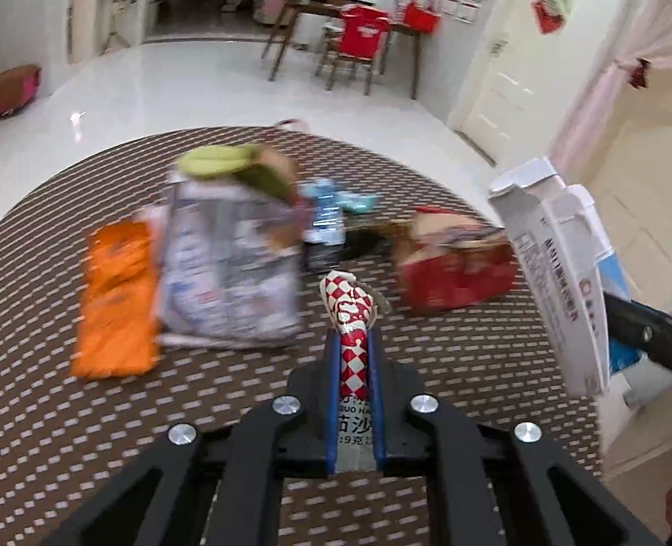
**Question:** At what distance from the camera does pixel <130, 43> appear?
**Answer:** Roughly 2753 mm from the viewpoint.

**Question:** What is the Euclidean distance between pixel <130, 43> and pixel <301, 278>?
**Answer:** That's roughly 4455 mm.

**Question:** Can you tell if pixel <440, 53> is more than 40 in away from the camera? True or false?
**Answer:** true

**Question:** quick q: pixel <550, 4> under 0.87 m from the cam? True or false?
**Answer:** false

